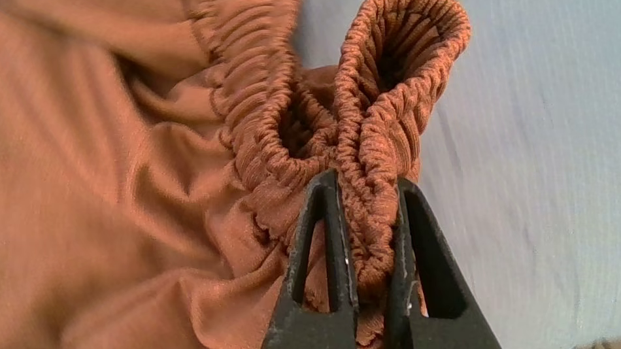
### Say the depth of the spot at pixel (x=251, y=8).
19.1 cm

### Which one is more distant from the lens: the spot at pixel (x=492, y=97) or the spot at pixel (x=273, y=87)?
The spot at pixel (x=492, y=97)

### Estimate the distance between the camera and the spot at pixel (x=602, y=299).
25.6 cm

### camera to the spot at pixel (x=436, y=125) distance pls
22.9 cm

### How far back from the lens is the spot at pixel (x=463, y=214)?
23.3 cm

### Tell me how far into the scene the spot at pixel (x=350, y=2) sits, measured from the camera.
22.2 cm

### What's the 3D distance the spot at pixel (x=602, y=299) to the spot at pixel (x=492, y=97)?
15.1 cm

